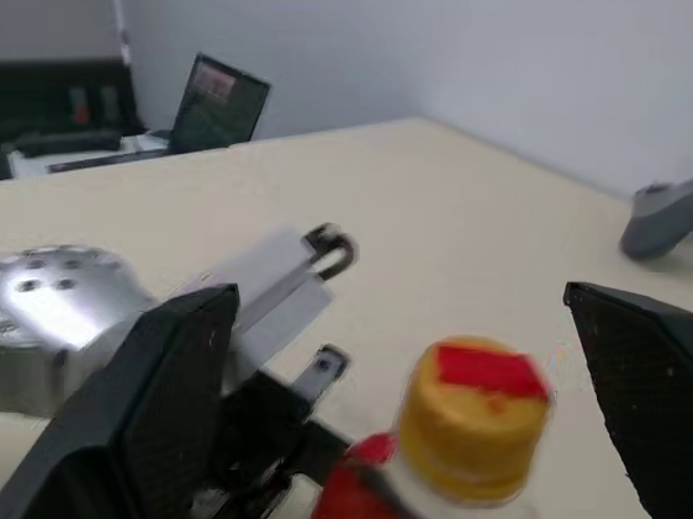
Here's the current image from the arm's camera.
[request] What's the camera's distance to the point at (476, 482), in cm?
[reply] 9.1 cm
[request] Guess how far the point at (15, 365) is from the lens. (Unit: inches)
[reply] 6.2 in
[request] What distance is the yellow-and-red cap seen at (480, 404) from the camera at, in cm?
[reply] 9.0 cm
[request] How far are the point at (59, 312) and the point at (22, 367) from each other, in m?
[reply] 0.020 m
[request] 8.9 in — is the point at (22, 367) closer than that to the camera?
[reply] yep
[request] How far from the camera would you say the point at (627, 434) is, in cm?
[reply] 8.1 cm
